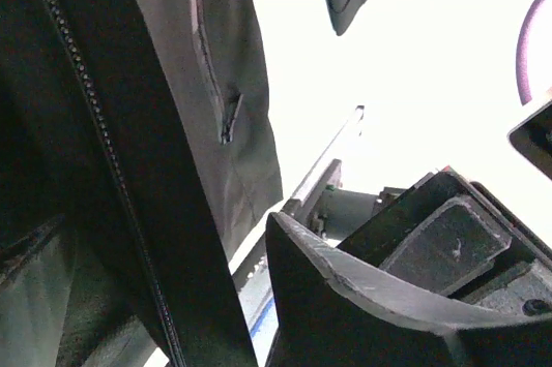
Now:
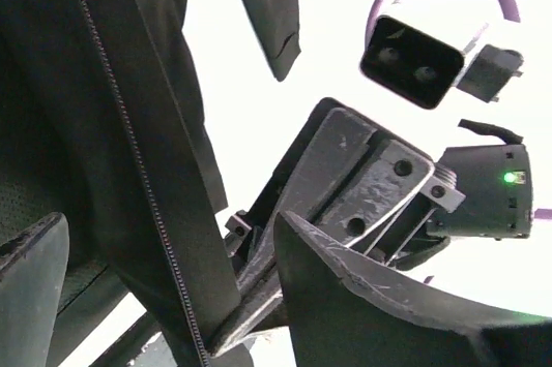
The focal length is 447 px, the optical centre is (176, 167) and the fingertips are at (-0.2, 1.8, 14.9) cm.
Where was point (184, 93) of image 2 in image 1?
[250, 83]
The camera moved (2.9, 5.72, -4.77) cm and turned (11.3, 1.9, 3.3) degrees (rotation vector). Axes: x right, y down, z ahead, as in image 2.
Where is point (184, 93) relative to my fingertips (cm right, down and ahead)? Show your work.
Same point in image 1: (250, 83)
Lens distortion: small
Corrected for the turn = (250, 83) rotated by (-11.3, -1.9, -3.3) degrees = (231, 169)
Shift in y = 169 - 93 = 76 px
Pixels from centre = 169 - 167 = 2 px
Depth = (focal length * move down - pixels from centre * move ahead) / shift = (447 * 5.72 - 2 * (-4.77)) / 76 = (2556.84 - (-9.54)) / 76 = 2566.38 / 76 = 33.8 cm
Right of the camera = (x - centre x) * depth / focal length = (184 - 176) * 33.8 / 447 = 0.6 cm
Down from the camera = (y - centre y) * depth / focal length = (93 - 167) * 33.8 / 447 = -5.6 cm
From the fingertips = (right, down, depth) - fingertips = (0.6, -5.6, 33.8) - (-0.2, 1.8, 14.9) = (0.8, -7.4, 18.9) cm
Would closing now pinch that exact spot? no
